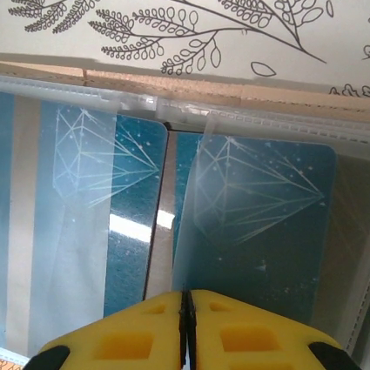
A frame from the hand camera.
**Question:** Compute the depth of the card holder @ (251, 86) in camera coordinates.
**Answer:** 8.7 cm.

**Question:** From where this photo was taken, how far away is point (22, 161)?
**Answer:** 9.8 cm.

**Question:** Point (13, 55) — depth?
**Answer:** 10.2 cm.

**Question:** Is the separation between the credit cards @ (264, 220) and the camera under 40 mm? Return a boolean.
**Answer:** False

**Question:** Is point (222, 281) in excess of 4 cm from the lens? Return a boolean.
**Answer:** True

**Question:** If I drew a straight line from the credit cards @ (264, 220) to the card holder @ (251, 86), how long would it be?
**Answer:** 3.5 cm.

